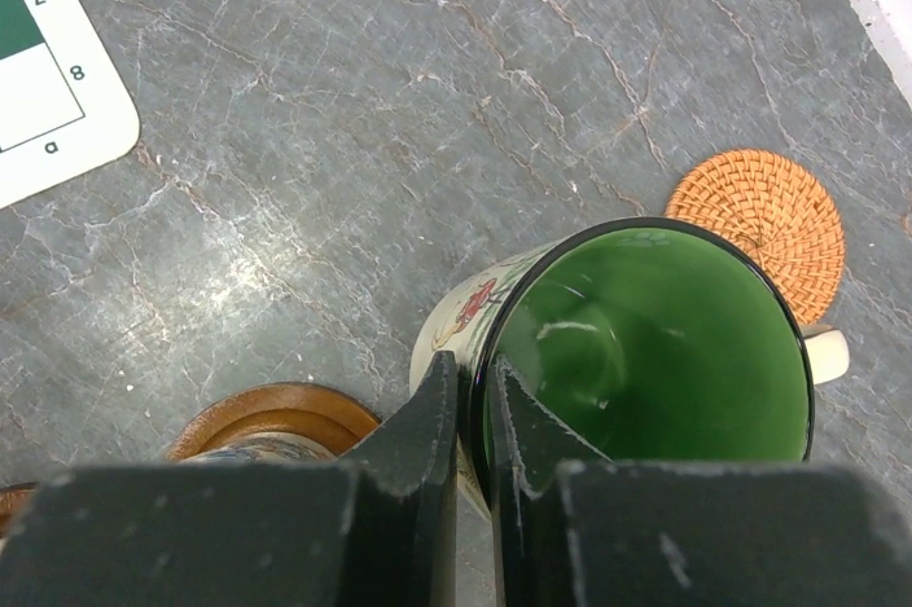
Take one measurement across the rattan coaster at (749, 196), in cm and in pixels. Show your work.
Real size ≈ 9.3 cm
Opposite edges: (701, 164), (840, 277)
Size in pixels = √((840 - 701)² + (277 - 164)²) = 179 px
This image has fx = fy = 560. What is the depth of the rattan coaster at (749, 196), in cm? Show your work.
Depth = focal length × real size / size in pixels = 560 × 9.3 / 179 = 29.1 cm
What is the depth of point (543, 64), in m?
0.275
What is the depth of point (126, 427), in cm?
24.3
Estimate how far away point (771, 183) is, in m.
0.282
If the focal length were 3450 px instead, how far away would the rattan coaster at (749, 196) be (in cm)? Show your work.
Depth = focal length × real size / size in pixels = 3450 × 9.3 / 179 = 179.2 cm
